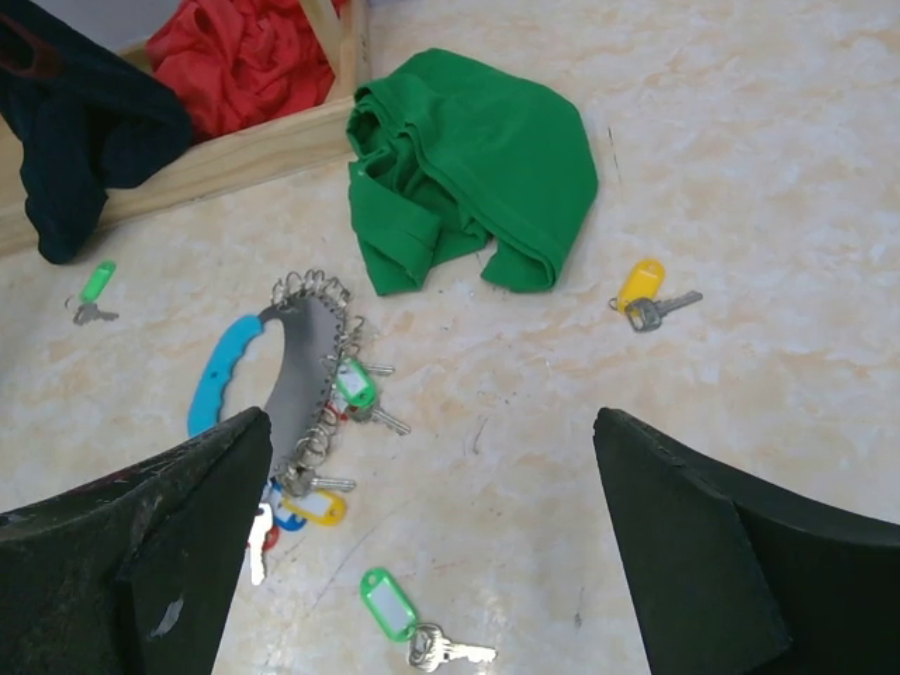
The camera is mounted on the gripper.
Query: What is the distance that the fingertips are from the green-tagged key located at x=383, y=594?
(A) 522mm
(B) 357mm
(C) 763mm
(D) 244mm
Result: (D) 244mm
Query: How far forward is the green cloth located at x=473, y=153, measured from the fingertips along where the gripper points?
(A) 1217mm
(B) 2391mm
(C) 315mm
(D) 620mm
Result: (C) 315mm
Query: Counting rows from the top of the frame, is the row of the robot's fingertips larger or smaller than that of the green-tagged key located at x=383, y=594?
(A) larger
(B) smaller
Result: (B) smaller
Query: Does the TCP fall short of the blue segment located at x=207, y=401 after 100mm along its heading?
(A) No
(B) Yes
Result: (B) Yes
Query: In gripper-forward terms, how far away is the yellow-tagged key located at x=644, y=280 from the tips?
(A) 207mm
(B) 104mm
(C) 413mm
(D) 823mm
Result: (A) 207mm
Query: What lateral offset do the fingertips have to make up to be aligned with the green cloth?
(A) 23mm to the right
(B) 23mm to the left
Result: (A) 23mm to the right
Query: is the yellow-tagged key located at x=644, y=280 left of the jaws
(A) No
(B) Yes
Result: (A) No
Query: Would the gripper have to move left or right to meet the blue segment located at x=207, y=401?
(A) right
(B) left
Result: (B) left
